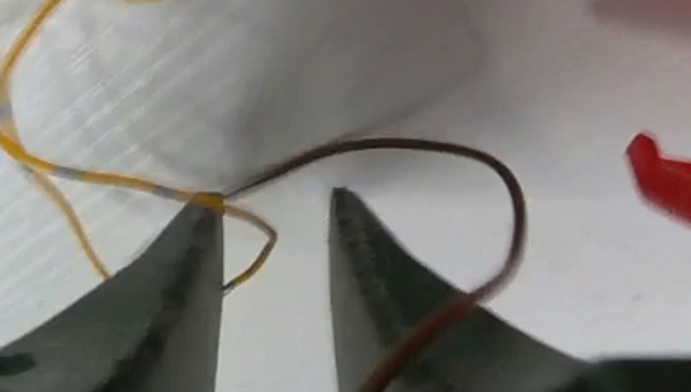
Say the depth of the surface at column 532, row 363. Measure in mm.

About 73 millimeters.

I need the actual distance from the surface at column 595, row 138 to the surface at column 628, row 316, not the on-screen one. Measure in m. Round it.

About 0.06 meters.

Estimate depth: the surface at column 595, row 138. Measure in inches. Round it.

About 6 inches.

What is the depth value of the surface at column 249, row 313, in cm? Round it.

About 21 centimeters.

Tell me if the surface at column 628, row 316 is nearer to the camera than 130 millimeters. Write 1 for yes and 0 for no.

0

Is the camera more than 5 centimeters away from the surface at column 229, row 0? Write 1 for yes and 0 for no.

1

